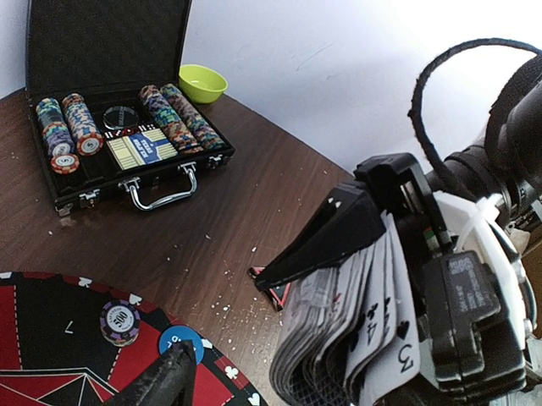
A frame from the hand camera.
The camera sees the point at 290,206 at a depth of 49.9 cm.
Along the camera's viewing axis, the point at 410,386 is 6.5 cm out.
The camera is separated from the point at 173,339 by 26.3 cm.
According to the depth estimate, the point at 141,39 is 40.3 cm from the camera.
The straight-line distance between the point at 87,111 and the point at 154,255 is 24.3 cm.
